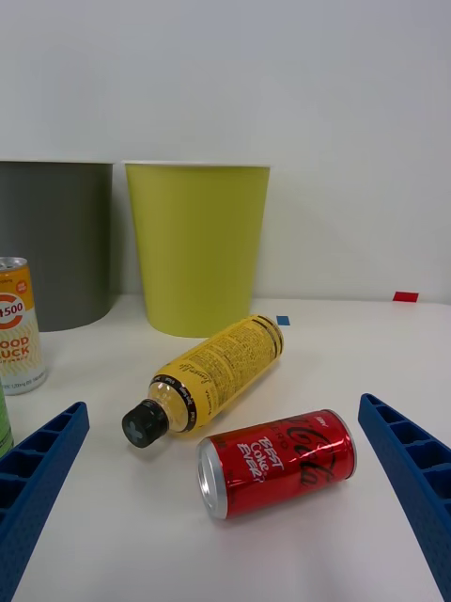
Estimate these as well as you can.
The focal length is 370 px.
Operator: Could a parallel gripper set to 14 cm close around the yellow bottle?
(1) No (2) Yes
Robot: 2
Operator: Could you figure out which of the gray bin and the yellow bottle is farther away?
(1) the yellow bottle (2) the gray bin
Robot: 2
Operator: What is the longest measurement of the red can?
(1) 7 cm (2) 12 cm
Robot: 2
Operator: What's the straight distance from the yellow bottle at pixel (197, 386) over to the gray bin at pixel (63, 224)?
(1) 6 cm (2) 30 cm (3) 17 cm (4) 10 cm
Robot: 2
Operator: Say the depth of the red can.
(1) 23 cm (2) 39 cm (3) 66 cm
Robot: 1
